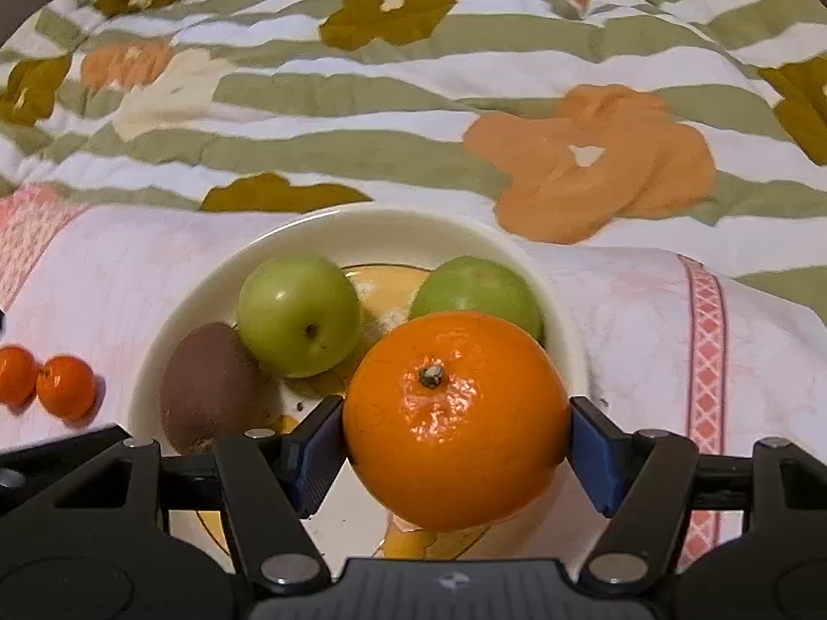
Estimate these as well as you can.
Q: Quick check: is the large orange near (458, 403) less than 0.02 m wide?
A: No.
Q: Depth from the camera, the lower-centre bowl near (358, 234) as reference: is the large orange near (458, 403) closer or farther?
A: Closer.
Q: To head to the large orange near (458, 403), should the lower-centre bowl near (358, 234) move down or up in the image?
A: Down.
